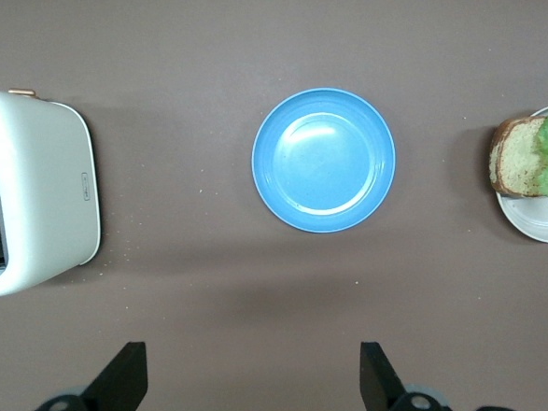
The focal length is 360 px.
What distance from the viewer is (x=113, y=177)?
52.9 centimetres

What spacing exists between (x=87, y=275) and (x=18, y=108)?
0.868 ft

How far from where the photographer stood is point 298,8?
50.0 centimetres

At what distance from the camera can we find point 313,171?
1.694 ft

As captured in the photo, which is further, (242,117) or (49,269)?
(242,117)

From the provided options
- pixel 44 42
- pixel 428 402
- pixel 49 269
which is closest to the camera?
pixel 428 402

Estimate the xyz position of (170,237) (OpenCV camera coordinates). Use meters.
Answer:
(-0.154, 0.048, 0.539)

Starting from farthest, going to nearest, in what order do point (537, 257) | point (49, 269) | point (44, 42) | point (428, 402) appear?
point (537, 257)
point (44, 42)
point (49, 269)
point (428, 402)

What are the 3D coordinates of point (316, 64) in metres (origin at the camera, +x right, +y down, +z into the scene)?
(0.059, -0.197, 0.509)

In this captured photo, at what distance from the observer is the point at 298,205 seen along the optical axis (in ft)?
1.707

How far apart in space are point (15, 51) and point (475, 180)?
68.1 centimetres

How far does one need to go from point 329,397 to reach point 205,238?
0.321m

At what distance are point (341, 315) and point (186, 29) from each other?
1.550 ft

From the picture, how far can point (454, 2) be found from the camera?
19.59 inches

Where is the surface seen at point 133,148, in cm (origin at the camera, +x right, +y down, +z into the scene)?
(-20.3, -8.3, 52.4)

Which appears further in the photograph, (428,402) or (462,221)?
(462,221)

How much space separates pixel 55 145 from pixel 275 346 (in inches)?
16.20

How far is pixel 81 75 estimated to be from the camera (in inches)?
20.15

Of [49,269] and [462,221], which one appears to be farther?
[462,221]

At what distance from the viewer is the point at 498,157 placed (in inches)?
18.54

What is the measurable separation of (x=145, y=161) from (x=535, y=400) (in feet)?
2.347

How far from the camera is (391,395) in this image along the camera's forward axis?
0.365 ft

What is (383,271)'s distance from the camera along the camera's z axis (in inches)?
21.40
